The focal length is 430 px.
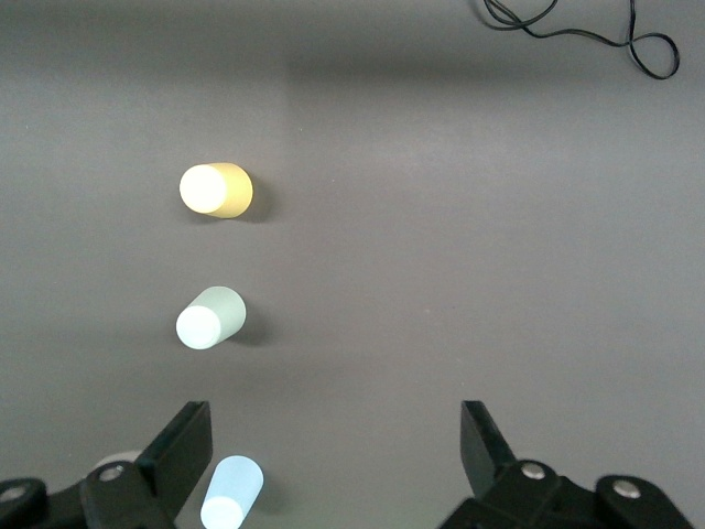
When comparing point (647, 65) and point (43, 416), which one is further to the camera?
point (43, 416)

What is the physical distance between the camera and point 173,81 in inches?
22.02

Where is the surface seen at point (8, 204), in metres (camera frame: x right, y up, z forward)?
(-0.481, 0.086, 0.585)

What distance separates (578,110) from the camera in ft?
1.848

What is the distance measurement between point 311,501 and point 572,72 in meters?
0.717

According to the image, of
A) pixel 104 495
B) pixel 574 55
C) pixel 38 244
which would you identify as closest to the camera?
pixel 104 495

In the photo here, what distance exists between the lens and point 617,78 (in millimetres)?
557

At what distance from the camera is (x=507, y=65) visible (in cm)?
55.5

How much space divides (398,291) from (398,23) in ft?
1.159

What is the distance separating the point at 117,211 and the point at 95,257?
2.93 inches

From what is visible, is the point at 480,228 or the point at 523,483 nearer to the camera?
the point at 523,483

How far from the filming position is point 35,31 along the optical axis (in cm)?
55.1

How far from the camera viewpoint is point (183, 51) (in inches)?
21.80

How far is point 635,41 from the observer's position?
1.806 feet

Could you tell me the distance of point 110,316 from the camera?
608mm

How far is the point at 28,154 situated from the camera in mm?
575

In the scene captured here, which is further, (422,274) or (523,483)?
(422,274)

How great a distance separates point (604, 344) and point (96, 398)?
29.42 inches

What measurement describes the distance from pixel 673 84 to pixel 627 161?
0.368ft

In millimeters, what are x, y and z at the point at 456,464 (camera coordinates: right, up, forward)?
(152, -299, 638)

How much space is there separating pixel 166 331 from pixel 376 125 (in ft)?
1.354

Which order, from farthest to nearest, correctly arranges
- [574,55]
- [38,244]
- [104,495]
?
[38,244], [574,55], [104,495]

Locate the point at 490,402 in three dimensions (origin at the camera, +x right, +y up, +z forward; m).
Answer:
(0.199, -0.201, 0.624)
